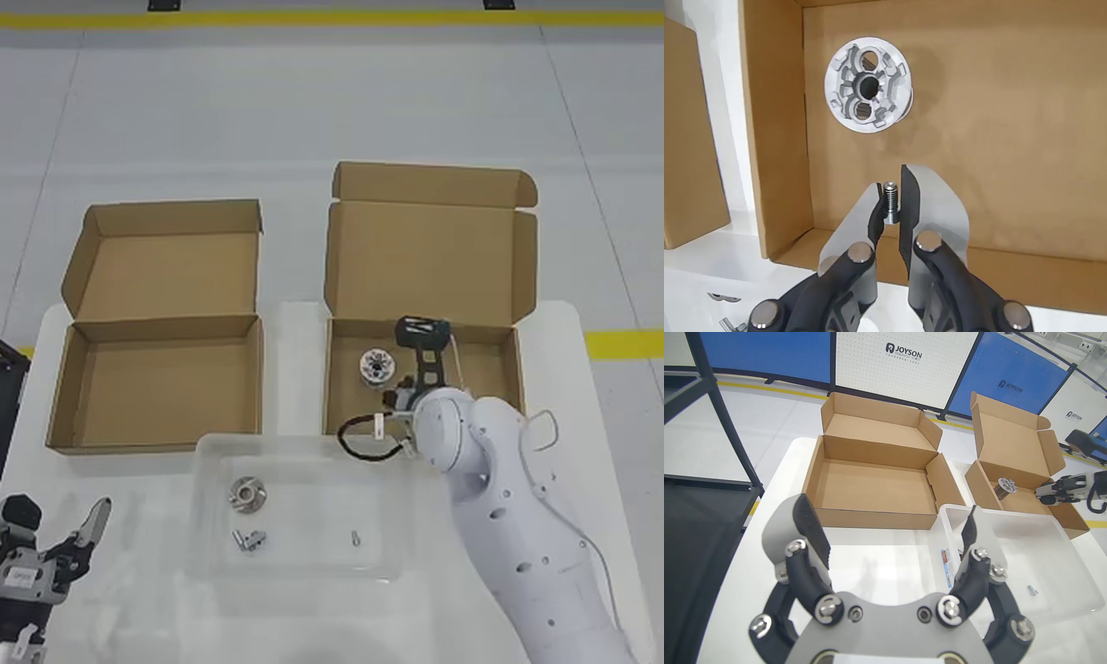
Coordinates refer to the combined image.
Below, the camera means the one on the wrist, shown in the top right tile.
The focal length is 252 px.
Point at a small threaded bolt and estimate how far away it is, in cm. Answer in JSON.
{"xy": [891, 202], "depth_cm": 11.6}
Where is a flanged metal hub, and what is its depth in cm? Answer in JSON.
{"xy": [869, 84], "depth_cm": 16.6}
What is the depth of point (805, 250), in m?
0.218
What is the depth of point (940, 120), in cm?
21.5
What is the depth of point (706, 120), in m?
0.247
